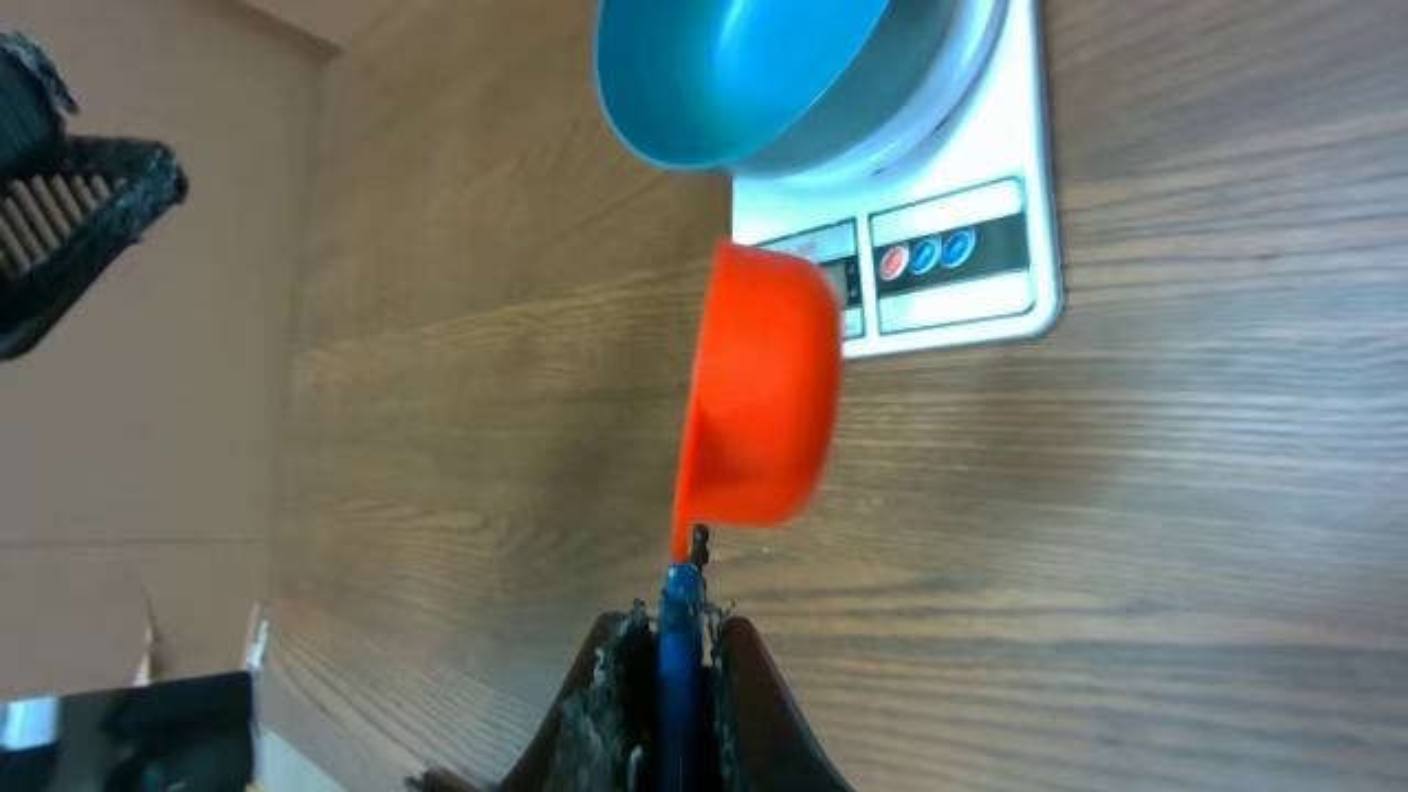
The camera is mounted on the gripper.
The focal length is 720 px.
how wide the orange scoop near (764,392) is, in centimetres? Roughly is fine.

3 centimetres.

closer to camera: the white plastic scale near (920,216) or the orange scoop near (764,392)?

The orange scoop.

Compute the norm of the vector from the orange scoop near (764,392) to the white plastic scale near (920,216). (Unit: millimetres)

204 millimetres.

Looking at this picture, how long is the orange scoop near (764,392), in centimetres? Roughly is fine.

6 centimetres.

